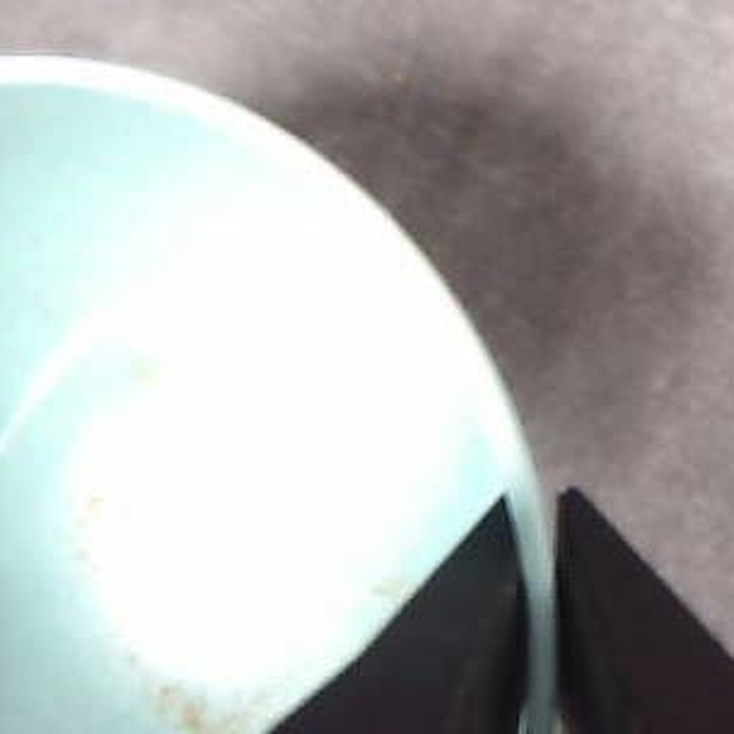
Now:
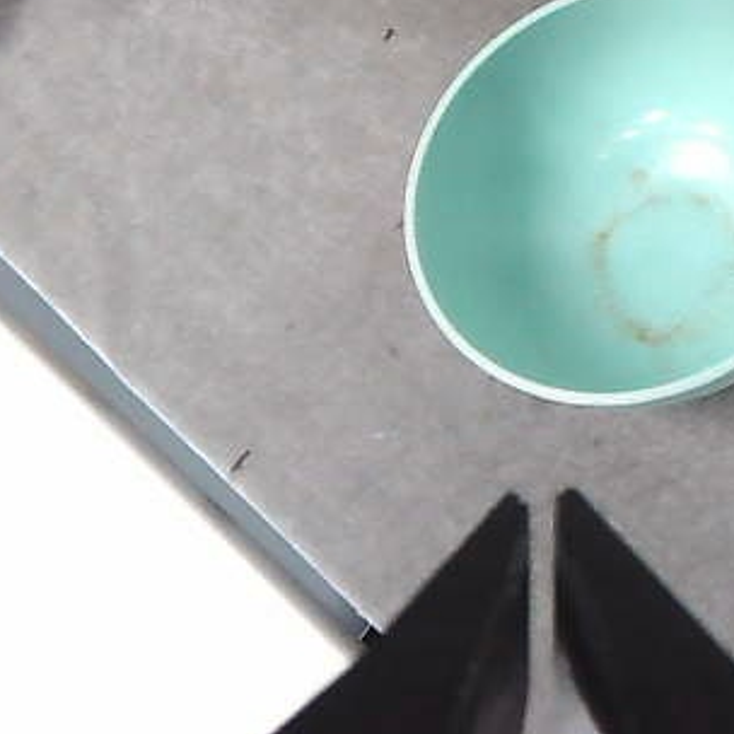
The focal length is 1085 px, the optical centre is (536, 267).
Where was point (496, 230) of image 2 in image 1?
out of view
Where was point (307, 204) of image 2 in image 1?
out of view
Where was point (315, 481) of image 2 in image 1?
out of view
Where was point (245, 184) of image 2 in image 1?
out of view
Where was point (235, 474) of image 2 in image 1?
out of view
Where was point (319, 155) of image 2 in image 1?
out of view
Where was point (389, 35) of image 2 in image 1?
out of view
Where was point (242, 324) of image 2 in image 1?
out of view
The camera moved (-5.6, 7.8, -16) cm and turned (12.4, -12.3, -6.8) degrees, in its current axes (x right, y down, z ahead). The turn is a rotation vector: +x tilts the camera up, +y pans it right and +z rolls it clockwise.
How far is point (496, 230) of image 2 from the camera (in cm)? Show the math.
Match in image 1: out of view, so can't triangulate
Depth by eye ≈ 31.8 cm
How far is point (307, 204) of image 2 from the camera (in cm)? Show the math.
Match in image 1: out of view, so can't triangulate
Depth by eye ≈ 37.8 cm
